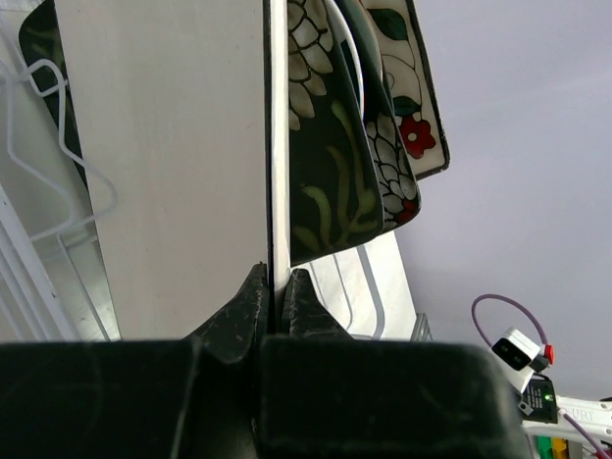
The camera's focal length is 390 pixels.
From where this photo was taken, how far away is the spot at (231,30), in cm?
It's roughly 14.3 centimetres from the lens.
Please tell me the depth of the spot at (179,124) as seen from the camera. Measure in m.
0.170 metres.
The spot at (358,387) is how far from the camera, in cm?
Maybe 3.1 centimetres.
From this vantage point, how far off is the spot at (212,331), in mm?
Close to 83 millimetres.
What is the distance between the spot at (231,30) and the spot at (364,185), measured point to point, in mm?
Somewhere around 97 millimetres.
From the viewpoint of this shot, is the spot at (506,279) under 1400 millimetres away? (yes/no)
Yes.
